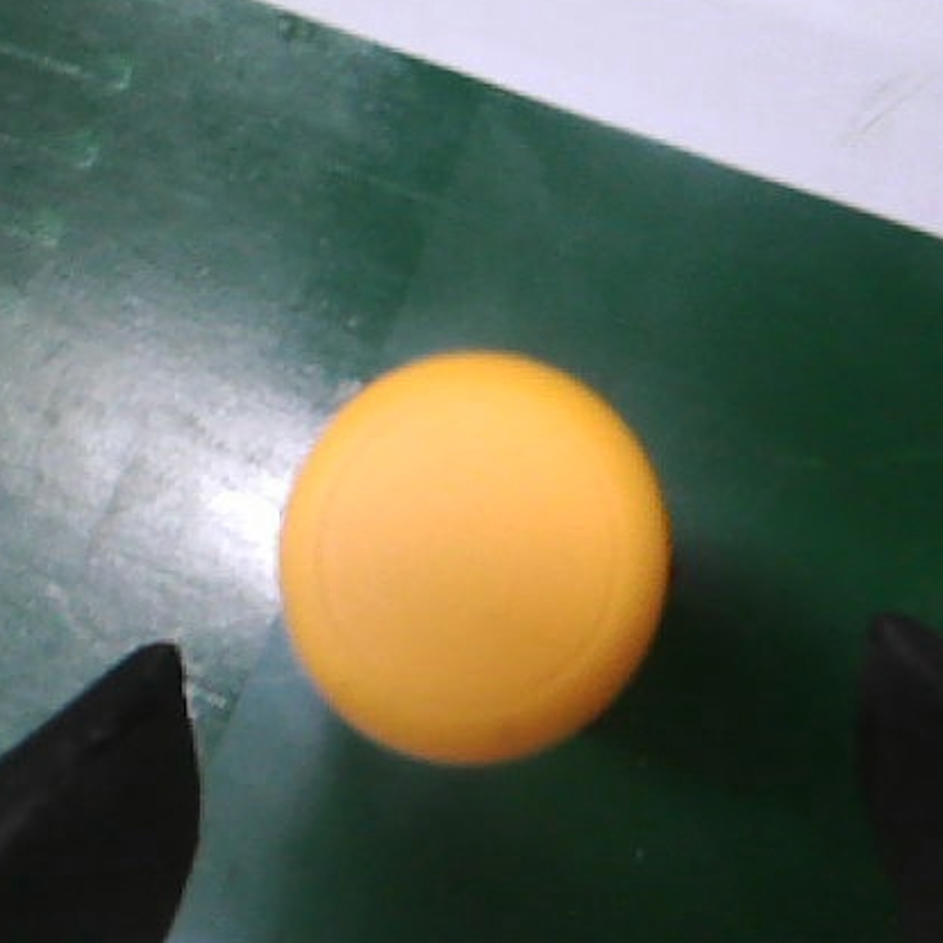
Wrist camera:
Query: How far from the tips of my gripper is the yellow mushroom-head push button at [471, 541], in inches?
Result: 1.0
